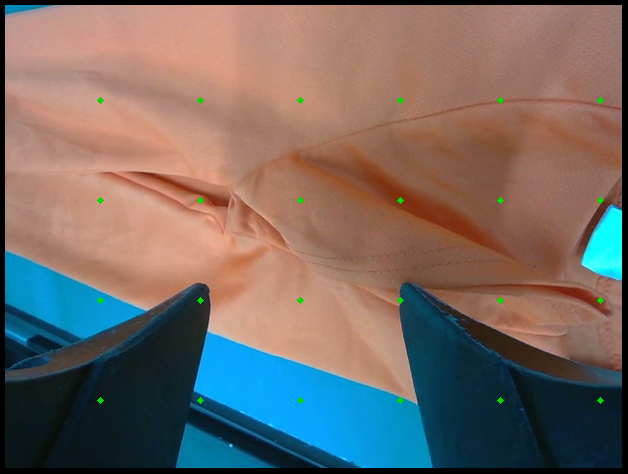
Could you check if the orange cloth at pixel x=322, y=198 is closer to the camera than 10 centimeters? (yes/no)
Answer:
No
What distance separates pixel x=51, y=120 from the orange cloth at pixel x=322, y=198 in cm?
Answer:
About 21.9 centimeters
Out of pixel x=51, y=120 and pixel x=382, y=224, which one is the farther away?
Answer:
Pixel x=51, y=120
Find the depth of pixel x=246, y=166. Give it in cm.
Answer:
About 20.0 centimeters
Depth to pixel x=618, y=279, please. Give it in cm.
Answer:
About 16.1 centimeters
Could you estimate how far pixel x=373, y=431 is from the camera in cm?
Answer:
About 24.8 centimeters
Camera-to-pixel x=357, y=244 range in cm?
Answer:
About 16.9 centimeters
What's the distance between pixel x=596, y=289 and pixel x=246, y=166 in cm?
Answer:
About 17.4 centimeters
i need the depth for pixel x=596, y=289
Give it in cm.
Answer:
About 16.2 centimeters
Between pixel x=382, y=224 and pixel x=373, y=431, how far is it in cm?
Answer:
About 15.6 centimeters
